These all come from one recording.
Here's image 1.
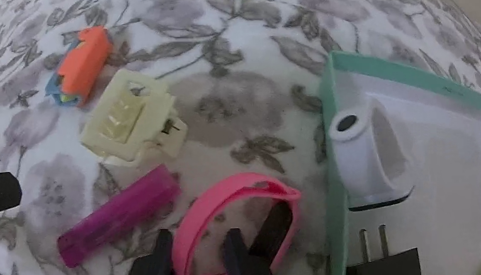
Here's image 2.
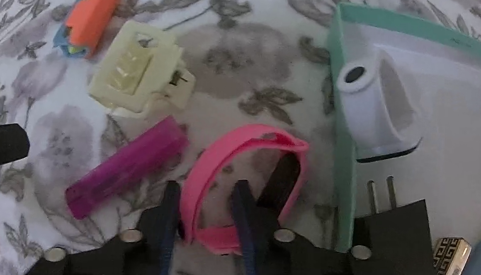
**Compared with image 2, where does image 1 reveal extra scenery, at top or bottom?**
top

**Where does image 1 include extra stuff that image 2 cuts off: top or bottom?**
top

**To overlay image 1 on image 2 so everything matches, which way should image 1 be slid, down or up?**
up

